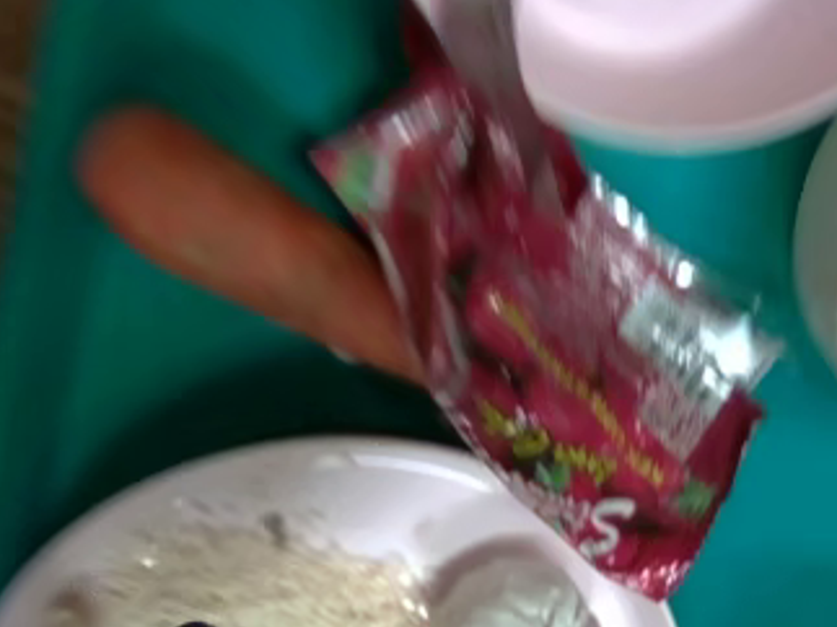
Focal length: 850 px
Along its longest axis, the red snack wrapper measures 11.5 centimetres.
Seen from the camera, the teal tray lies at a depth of 17.6 centimetres.
